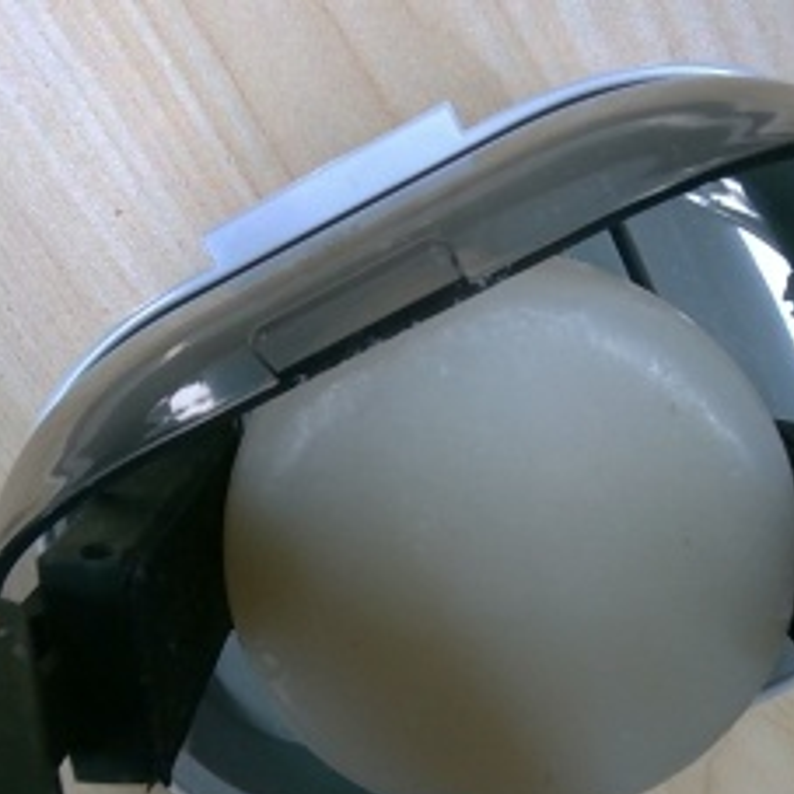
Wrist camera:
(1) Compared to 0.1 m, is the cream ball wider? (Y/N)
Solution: N.
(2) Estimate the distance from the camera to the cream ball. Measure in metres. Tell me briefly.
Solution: Maybe 0.077 m.
